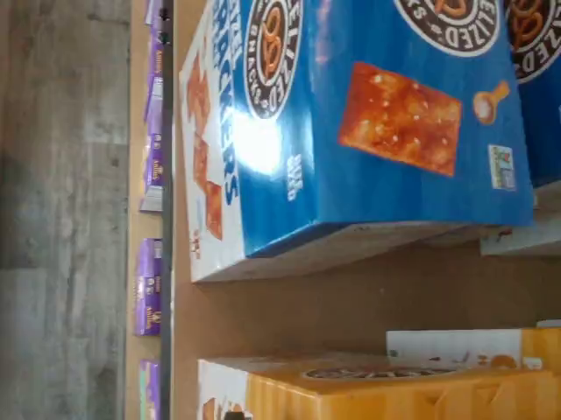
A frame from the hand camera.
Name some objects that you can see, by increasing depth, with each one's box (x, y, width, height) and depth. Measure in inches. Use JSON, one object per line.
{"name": "blue cracker box", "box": [180, 0, 353, 281], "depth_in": 5.6}
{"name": "blue cracker box", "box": [505, 0, 56, 206], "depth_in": 8.7}
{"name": "yellow snack box", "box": [387, 328, 174, 46], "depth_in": 9.3}
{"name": "purple snack box", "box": [135, 239, 27, 97], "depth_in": 29.9}
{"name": "purple snack box", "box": [139, 134, 24, 78], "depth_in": 31.3}
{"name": "purple snack box", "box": [139, 360, 21, 60], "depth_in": 31.4}
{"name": "purple snack box", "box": [145, 28, 19, 107], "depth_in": 32.2}

